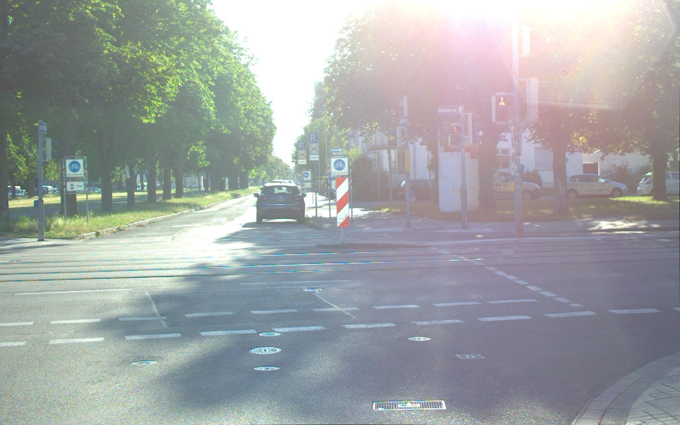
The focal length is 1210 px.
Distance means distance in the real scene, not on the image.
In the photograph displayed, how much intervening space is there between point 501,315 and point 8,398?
18.8 feet

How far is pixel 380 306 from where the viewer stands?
45.6 ft

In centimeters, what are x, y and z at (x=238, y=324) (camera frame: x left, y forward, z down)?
(102, 1247, 118)

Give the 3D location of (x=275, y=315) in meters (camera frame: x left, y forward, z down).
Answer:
(0.67, 13.04, 1.14)

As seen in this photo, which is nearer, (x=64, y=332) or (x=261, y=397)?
(x=261, y=397)

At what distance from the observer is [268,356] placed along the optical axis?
34.1 feet

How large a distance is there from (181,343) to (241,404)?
2.96 m

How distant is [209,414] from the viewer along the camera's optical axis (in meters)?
7.99

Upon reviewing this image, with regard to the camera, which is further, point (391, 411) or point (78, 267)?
point (78, 267)

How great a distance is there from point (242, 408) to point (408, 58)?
37.0 metres

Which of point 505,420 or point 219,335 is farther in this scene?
point 219,335

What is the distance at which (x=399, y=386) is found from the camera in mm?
8972

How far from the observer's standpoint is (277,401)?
8.43 meters

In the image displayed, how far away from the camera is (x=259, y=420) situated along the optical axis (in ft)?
25.6

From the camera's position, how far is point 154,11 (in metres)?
46.0

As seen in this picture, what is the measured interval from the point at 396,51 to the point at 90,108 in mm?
13085

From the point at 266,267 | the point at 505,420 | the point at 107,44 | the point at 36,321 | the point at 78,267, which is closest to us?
the point at 505,420

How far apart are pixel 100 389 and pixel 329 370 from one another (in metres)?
1.81

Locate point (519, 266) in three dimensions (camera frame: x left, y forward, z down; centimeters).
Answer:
(-274, 1833, 87)

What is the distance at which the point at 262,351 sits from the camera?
426 inches

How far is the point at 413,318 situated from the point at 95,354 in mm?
3500

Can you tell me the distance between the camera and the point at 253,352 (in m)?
10.7

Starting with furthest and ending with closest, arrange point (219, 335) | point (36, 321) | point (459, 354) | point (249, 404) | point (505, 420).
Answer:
point (36, 321), point (219, 335), point (459, 354), point (249, 404), point (505, 420)
